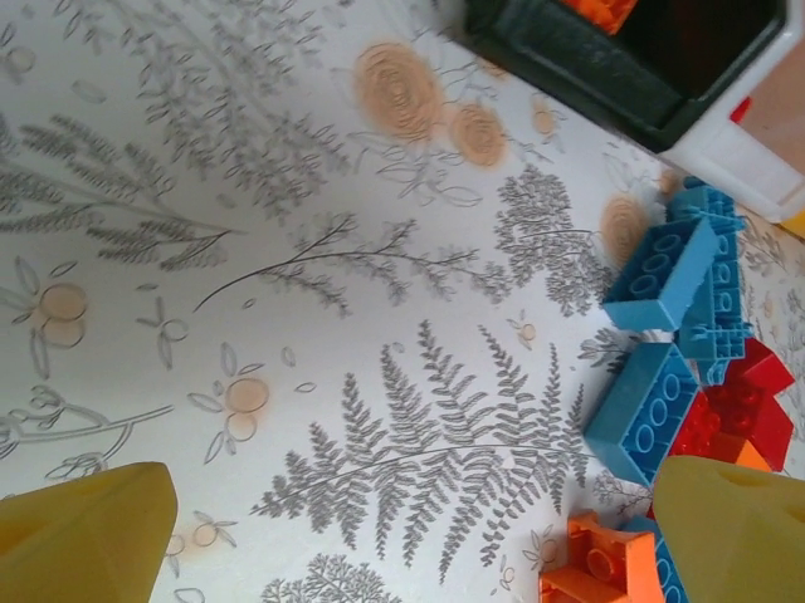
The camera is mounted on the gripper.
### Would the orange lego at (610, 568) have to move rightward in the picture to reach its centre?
No

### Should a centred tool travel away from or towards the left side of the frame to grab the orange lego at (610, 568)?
Away from

